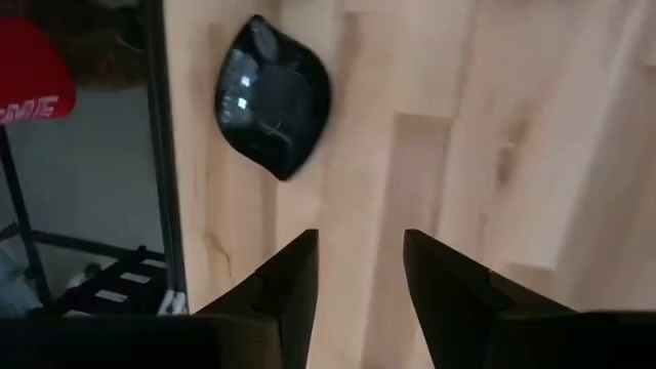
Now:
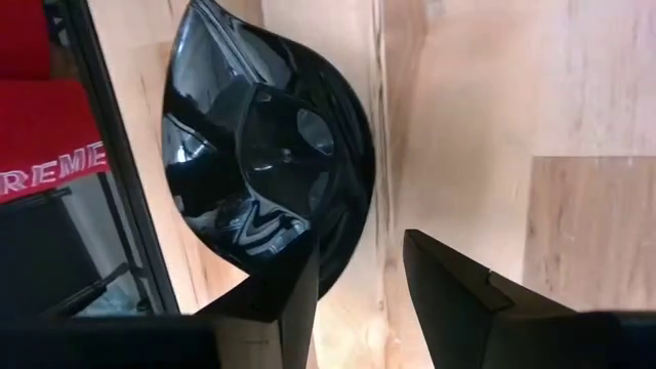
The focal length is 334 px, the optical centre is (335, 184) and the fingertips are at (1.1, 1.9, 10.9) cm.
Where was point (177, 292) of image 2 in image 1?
[180, 192]
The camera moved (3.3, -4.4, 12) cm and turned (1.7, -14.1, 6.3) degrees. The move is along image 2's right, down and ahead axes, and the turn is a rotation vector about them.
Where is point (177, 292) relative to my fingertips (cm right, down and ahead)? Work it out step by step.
Same point in image 1: (180, 192)
Lens distortion: small
With the camera's turn undone = (180, 192) rotated by (-1.7, 14.1, -6.3) degrees = (273, 212)
Parallax in x = 273 - 177 = 96 px
Pixels from centre = 273 - 335 = -62 px
Depth = (focal length × move right - pixels from centre × move ahead) / parallax = (334 × 3.3 - (-62) × 12) / 96 = (1102.2 - (-744)) / 96 = 1846.2 / 96 = 19.2 cm
Right of the camera = (x - centre x) × depth / focal length = (177 - 335) × 19.2 / 334 = -9.1 cm
Down from the camera = (y - centre y) × depth / focal length = (292 - 184) × 19.2 / 334 = 6.2 cm
Offset = (right, down, depth) - fingertips = (-9.1, 6.2, 19.2) - (1.1, 1.9, 10.9) = (-10.2, 4.3, 8.3) cm
Between the fingers? no
